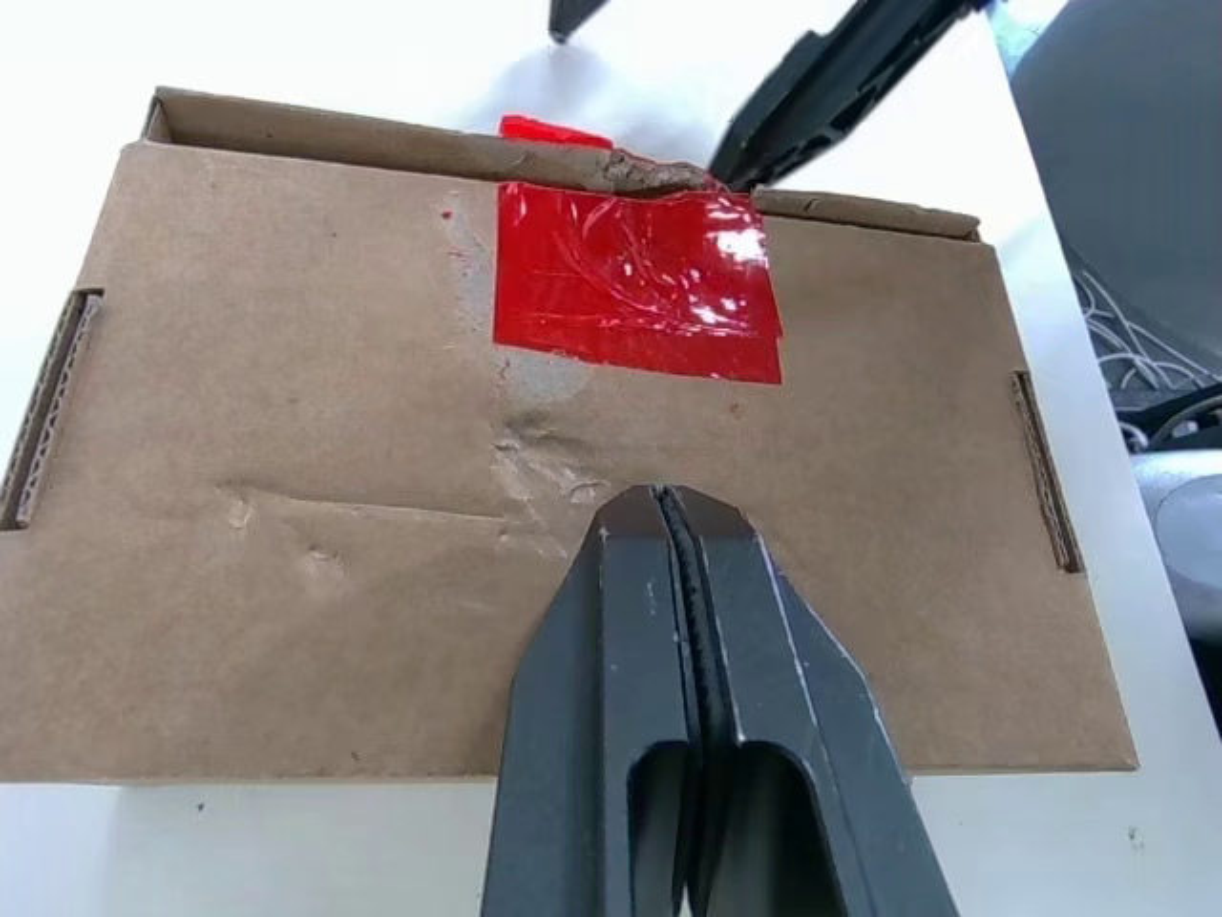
Question: Find the red tape and give the pixel.
Answer: <636, 287>

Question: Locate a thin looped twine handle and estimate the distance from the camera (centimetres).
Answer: thin looped twine handle not visible

Question: At which pixel can you see the box, and how far away, in centimetres?
Answer: <571, 499>, 10.5 cm

